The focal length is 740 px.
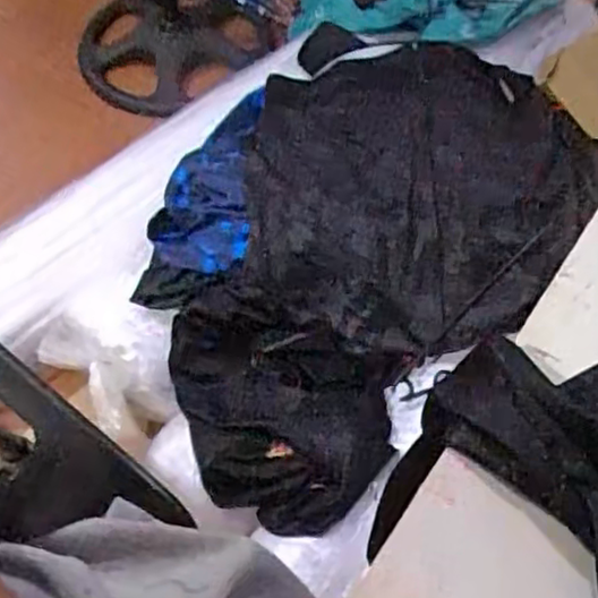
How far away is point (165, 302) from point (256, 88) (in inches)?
23.95

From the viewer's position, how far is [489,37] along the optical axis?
1740 mm

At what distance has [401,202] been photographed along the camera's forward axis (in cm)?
127.8

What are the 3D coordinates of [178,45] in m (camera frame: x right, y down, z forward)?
(-0.304, -0.639, 1.862)

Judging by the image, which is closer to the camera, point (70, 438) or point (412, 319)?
point (70, 438)

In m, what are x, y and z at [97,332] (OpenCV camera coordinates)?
(-0.331, 0.054, 1.258)

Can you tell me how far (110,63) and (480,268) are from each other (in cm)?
123.0

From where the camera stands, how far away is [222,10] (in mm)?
2095

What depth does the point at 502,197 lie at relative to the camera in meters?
1.310

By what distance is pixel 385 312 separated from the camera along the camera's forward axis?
4.047 feet

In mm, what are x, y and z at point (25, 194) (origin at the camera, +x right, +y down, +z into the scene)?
(-740, -286, 2056)

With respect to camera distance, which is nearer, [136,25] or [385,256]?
[385,256]

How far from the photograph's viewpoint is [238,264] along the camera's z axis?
128.4 cm

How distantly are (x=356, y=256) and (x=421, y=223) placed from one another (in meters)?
0.128

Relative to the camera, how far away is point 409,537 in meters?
0.405

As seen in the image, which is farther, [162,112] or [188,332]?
[162,112]

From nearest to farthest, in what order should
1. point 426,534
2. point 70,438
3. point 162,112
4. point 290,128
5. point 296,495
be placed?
point 426,534 < point 70,438 < point 296,495 < point 290,128 < point 162,112

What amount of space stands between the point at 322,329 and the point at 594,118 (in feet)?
2.617

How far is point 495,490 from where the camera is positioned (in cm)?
40.8

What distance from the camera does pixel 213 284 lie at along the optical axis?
127.6 centimetres

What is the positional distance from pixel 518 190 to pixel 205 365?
0.638 m

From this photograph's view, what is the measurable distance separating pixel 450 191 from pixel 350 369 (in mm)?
357

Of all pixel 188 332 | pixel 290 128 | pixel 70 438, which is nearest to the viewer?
pixel 70 438
